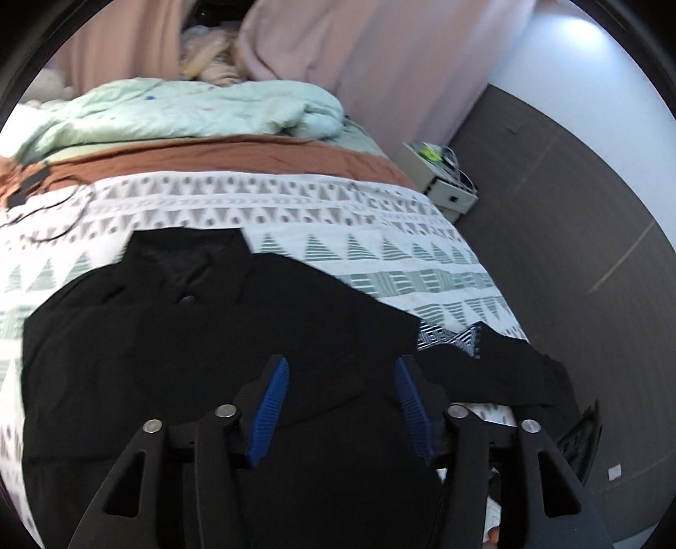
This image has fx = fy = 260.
1. Is the collar near (x=186, y=262) more remote from the camera than the spot at (x=359, y=280)?
no
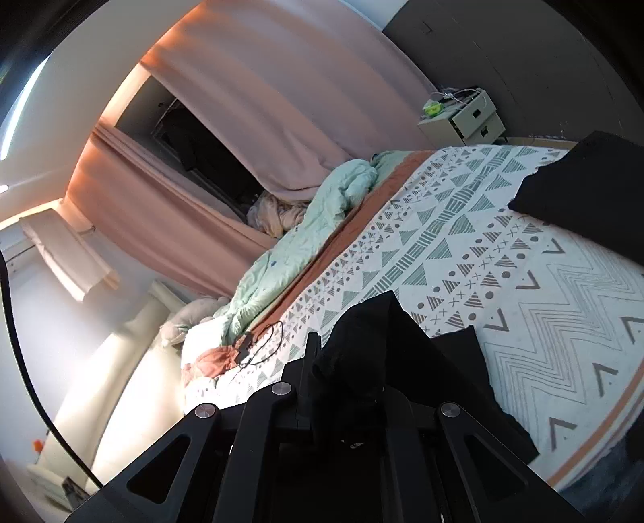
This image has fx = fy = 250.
2. Is the white nightstand near (x=467, y=116) more remote from the camera than the spot at (x=186, y=238)?
no
